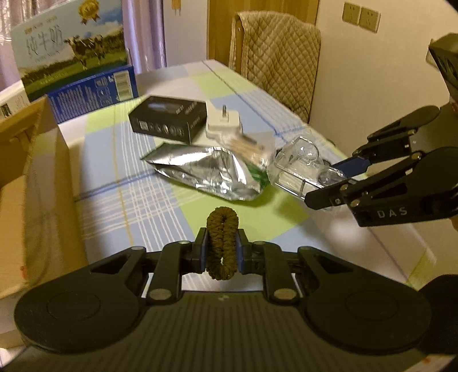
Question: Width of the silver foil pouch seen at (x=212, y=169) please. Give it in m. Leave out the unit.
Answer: 0.062

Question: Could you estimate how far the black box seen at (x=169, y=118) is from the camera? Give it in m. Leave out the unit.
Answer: 0.337

